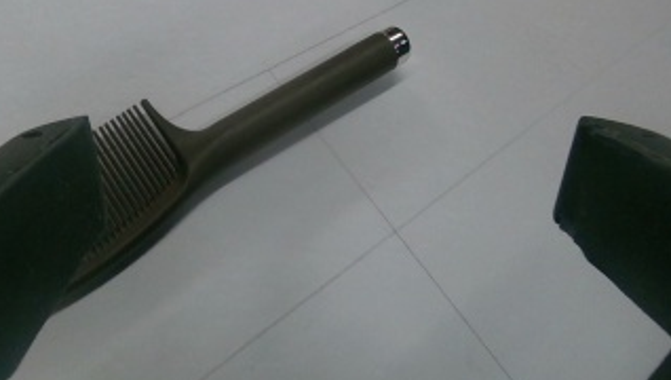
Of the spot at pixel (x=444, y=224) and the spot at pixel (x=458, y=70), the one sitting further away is the spot at pixel (x=458, y=70).
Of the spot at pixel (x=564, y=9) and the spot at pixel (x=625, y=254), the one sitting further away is the spot at pixel (x=564, y=9).
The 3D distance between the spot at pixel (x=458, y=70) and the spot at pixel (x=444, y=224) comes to 0.084 m.
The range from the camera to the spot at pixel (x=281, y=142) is 0.198 m.
